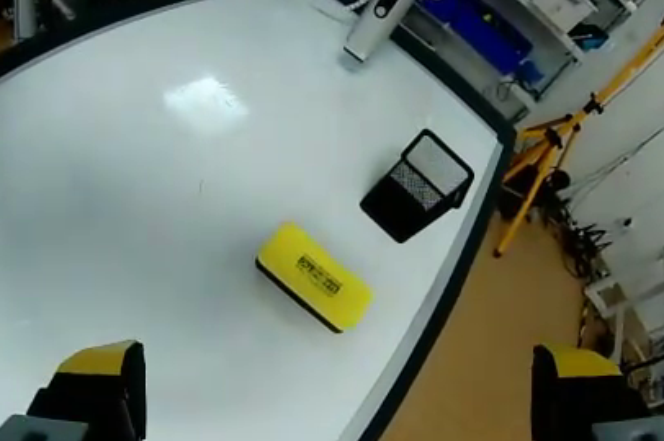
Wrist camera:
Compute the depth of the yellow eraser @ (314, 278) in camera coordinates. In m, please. 0.305 m
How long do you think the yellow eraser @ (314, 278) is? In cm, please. 11.1 cm
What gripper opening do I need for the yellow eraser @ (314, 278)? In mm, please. 52 mm
